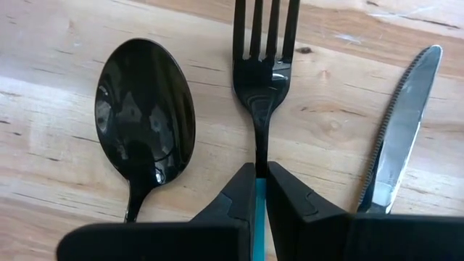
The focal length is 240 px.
In the horizontal range covered by the black spoon @ (143, 104) and the fork @ (262, 75), is the black spoon @ (143, 104) at the left or right end? Answer: Left
Someone sharing the camera's viewpoint is told to glance toward the knife @ (400, 125). With 12 o'clock straight ahead, should they glance nearer 3 o'clock or 9 o'clock? Answer: 3 o'clock
On a mirror-reversed display of this view, which side of the fork @ (262, 75) would the knife @ (400, 125) show up on, right or left? Answer: Left
Compared with panning left, does panning the camera right carry less or more chance of the black spoon @ (143, 104) blocking the middle of the view? Answer: Less
